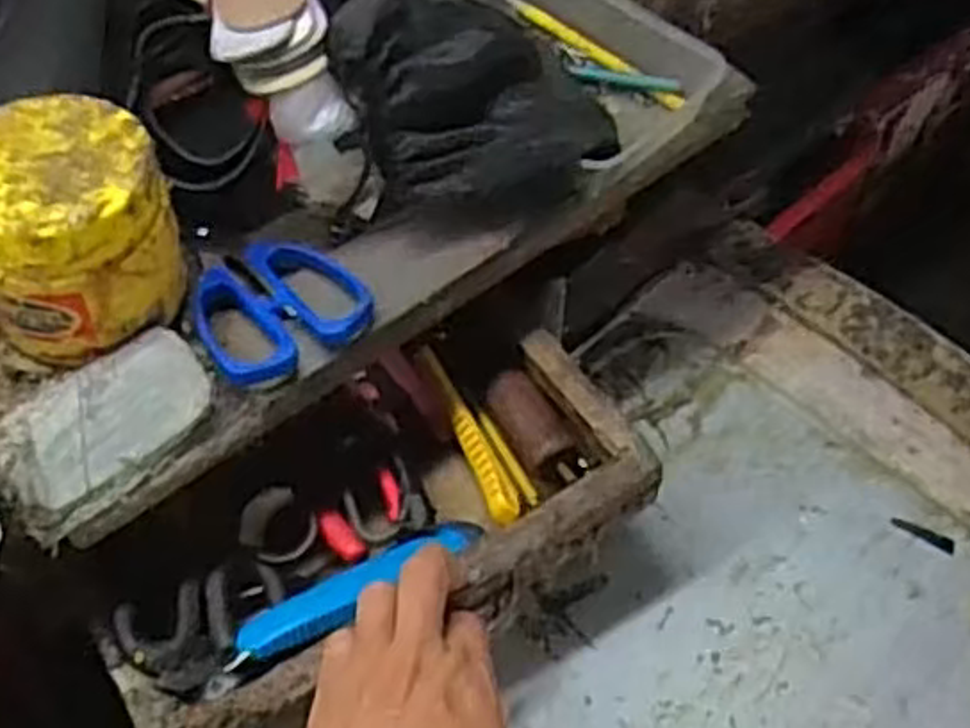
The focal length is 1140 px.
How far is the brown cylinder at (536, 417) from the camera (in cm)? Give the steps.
Opposite edges: (498, 374), (564, 475)
Actual size ≈ 6.7 cm
Size in pixels = sqrt((564 - 498)^2 + (475 - 374)^2) = 121 px
Distance from the camera = focal length * actual size / size in pixels = 1140 * 6.7 / 121 = 63.1 cm
